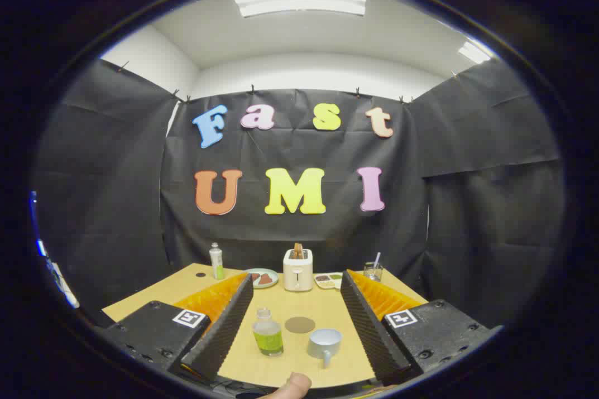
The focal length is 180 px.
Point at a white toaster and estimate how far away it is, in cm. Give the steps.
Location: (297, 269)
Endpoints: (283, 270), (312, 269)
Size in the image = √((312 - 283)² + (270 - 269)²) = 29 px
True size ≈ 11.9 cm
Distance = focal length × true size / size in the image = 180 × 11.9 / 29 = 73.9 cm
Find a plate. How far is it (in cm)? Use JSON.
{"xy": [262, 278], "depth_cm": 78.5}
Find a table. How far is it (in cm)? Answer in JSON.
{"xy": [324, 309], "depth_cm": 52.8}
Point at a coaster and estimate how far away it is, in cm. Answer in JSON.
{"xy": [300, 325], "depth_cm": 43.6}
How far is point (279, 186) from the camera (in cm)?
103.6
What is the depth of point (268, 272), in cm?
87.0
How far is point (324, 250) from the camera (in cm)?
98.8
